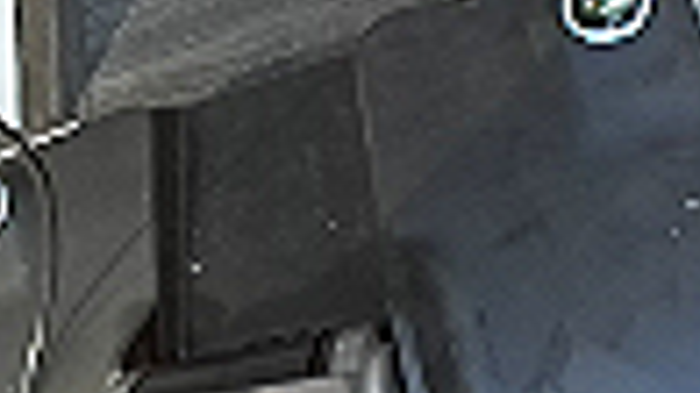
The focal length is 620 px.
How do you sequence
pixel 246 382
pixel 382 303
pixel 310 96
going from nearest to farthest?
pixel 246 382 → pixel 382 303 → pixel 310 96

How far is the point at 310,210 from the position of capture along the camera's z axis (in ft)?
1.638

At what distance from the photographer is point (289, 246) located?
0.493m

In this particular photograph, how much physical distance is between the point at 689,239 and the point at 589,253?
5.6cm

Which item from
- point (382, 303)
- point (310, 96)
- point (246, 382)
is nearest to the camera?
point (246, 382)

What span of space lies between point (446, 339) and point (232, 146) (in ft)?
0.863

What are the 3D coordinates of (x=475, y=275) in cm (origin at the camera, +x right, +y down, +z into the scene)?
(8.2, 5.2, 41.4)

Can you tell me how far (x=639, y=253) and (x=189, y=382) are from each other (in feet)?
0.931

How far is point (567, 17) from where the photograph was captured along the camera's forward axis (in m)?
0.442

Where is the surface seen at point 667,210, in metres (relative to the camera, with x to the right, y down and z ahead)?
(0.193, 0.009, 0.391)

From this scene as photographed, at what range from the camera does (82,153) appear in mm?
555

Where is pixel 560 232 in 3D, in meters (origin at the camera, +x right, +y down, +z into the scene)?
(0.134, 0.023, 0.406)

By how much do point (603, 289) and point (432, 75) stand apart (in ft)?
0.632

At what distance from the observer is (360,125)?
517 mm

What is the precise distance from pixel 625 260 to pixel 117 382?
13.05 inches

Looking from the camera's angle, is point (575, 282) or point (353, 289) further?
point (353, 289)

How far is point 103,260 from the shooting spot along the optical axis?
509mm

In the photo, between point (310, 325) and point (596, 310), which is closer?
point (596, 310)

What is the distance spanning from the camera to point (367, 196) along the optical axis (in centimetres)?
48.7

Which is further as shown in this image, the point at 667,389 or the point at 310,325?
the point at 310,325

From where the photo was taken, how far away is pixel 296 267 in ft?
1.582

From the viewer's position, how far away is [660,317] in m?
0.373

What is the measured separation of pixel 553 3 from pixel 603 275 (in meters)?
0.196
